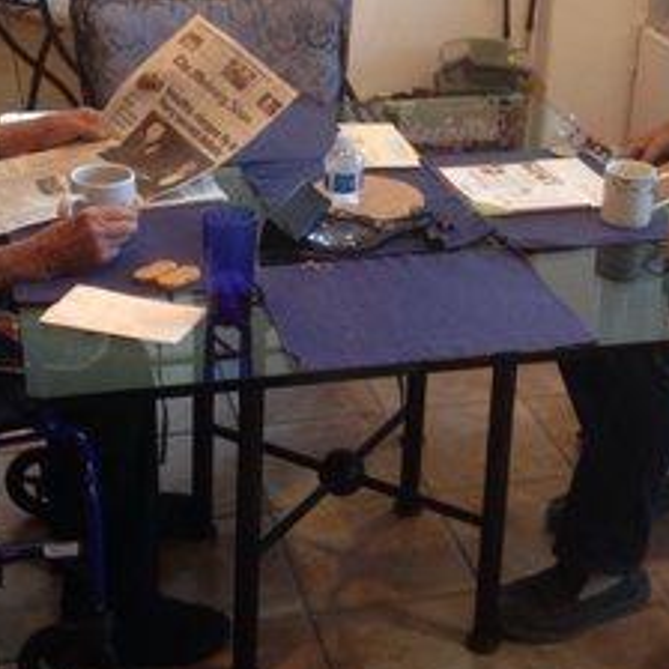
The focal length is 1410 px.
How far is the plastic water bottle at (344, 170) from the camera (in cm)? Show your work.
Edge pixels: (343, 132), (341, 209)
Actual size ≈ 11.2 cm
Apparent size = √((343 - 341)² + (209 - 132)²) = 77 px
Depth = focal length · actual size / apparent size = 1410 · 11.2 / 77 = 205.1 cm
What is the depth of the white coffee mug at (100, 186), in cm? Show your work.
Edge pixels: (68, 187), (138, 187)
Actual size ≈ 9.3 cm
Apparent size = 138 - 68 = 70 px
Depth = focal length · actual size / apparent size = 1410 · 9.3 / 70 = 187.3 cm
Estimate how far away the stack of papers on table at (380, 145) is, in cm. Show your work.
Edge pixels: (339, 126), (421, 164)
Actual size ≈ 14.5 cm
Apparent size = √((421 - 339)² + (164 - 126)²) = 90 px
Depth = focal length · actual size / apparent size = 1410 · 14.5 / 90 = 227.2 cm
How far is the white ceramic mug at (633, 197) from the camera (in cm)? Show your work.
Edge pixels: (628, 157), (628, 229)
Actual size ≈ 10.3 cm
Apparent size = 229 - 157 = 72 px
Depth = focal length · actual size / apparent size = 1410 · 10.3 / 72 = 201.7 cm
